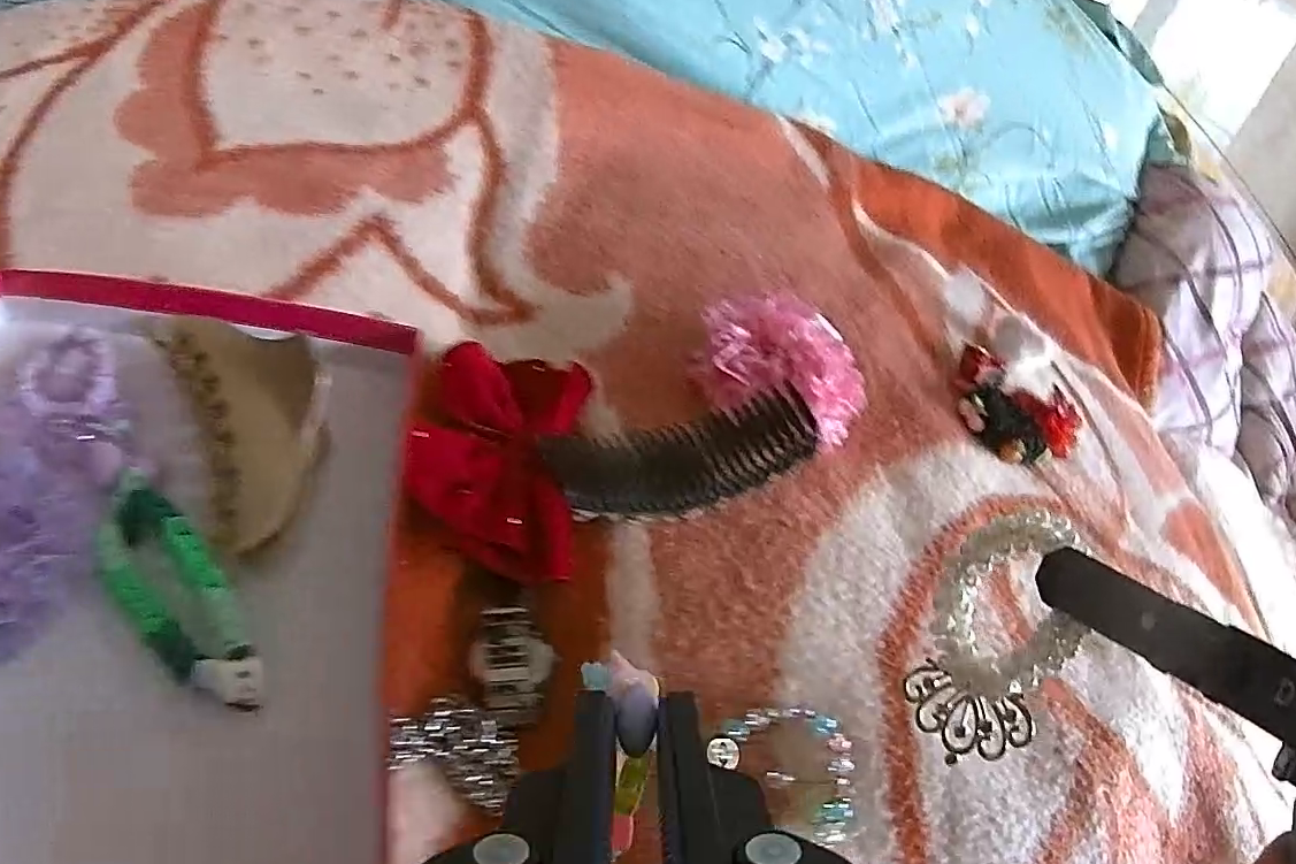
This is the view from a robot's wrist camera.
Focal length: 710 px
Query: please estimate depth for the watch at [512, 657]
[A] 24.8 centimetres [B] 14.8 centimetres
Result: [A] 24.8 centimetres
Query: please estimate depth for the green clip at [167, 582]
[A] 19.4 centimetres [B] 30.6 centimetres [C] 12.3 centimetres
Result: [A] 19.4 centimetres
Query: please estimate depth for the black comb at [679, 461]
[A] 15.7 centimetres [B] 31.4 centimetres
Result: [B] 31.4 centimetres
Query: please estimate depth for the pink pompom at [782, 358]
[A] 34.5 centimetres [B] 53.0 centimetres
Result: [A] 34.5 centimetres
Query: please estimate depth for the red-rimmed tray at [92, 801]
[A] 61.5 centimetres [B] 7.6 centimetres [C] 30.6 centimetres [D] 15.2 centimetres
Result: [D] 15.2 centimetres
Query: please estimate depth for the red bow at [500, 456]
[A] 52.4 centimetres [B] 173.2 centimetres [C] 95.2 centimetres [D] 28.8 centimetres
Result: [D] 28.8 centimetres
